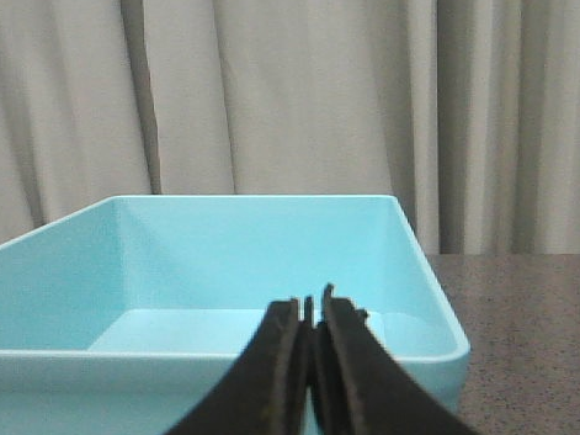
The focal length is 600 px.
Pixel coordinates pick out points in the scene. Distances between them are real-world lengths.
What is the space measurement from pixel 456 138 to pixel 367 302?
0.963 feet

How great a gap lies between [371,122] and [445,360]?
20.38 inches

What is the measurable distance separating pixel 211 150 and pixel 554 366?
0.424 metres

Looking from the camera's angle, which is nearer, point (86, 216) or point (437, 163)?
point (86, 216)

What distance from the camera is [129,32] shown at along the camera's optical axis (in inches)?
26.91

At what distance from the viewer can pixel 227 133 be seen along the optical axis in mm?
698

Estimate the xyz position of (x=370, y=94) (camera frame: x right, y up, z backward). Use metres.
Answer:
(0.091, 0.140, -0.681)

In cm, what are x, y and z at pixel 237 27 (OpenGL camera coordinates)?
(-6.1, 22.0, -69.6)

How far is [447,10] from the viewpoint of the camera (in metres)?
0.686

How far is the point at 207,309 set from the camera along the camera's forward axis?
0.530m

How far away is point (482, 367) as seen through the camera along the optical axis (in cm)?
42.1

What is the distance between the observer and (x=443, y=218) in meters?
0.735

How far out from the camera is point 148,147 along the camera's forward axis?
0.707 metres

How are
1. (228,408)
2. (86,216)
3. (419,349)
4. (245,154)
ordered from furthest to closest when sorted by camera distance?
(245,154) → (86,216) → (419,349) → (228,408)

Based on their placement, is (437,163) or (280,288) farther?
(437,163)

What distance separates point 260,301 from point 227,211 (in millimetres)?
83

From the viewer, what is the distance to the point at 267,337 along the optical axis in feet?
0.328

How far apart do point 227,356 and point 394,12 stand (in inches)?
22.63

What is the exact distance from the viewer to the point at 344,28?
0.658 metres

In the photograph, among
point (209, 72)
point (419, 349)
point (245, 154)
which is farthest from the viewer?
point (245, 154)

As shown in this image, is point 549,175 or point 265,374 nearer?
point 265,374

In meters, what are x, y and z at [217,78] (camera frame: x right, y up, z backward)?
(-0.082, 0.157, -0.681)

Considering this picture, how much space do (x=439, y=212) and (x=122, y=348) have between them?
1.384 feet
